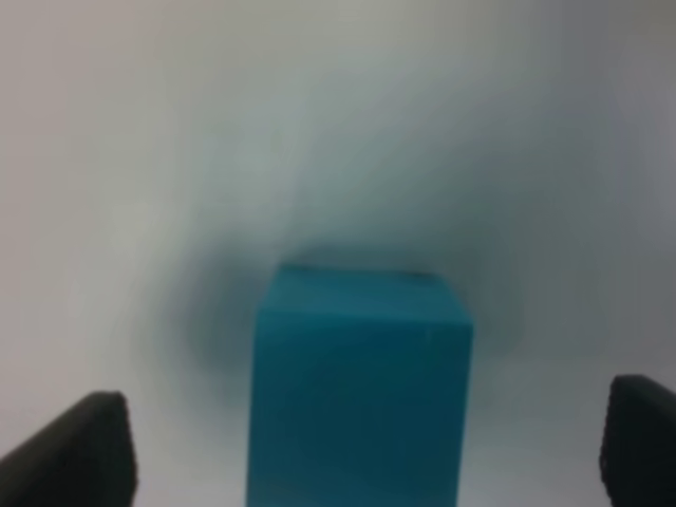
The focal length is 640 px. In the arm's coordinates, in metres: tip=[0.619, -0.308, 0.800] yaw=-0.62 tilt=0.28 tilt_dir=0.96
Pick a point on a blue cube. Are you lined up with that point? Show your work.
Blue cube: pixel (358, 392)
Spot straight below the gripper: (353, 414)
Offset right in the picture ≈ 0.001 m
Offset up in the picture ≈ 0.006 m
Picture right, in the arm's axes = (cos(yaw), sin(yaw)) = (cos(-0.62), sin(-0.62)) = (0.814, -0.581)
Picture up, in the arm's axes = (-sin(yaw), cos(yaw)) = (0.581, 0.814)
Move = offset right × picture right + offset up × picture up = 0.001 × (0.814, -0.581) + 0.006 × (0.581, 0.814) = (0.004, 0.004) m
New position = tip + move = (0.619, -0.308) + (0.004, 0.004) = (0.623, -0.304) m
Length of the move = √(0.004² + 0.004²) = 0.006 m
Lined up (within 0.02 m)? 0.006 < 0.02, so yes
